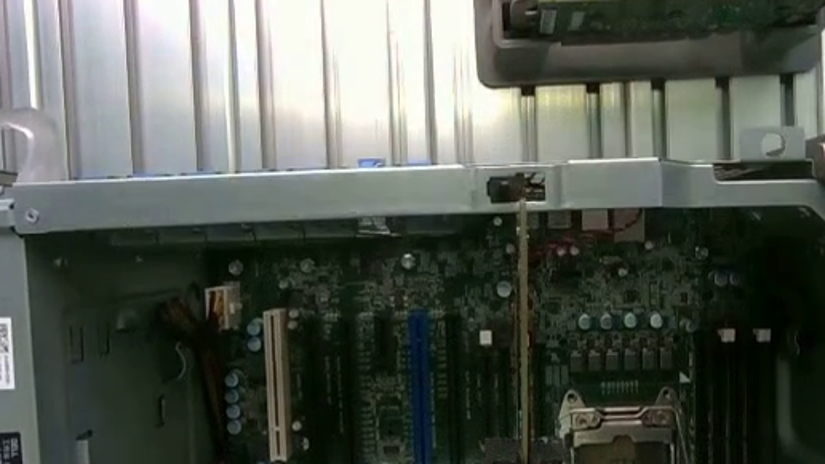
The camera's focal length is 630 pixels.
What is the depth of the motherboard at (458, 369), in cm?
36.3
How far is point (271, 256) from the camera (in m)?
0.36
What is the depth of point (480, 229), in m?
0.36
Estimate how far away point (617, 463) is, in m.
0.37
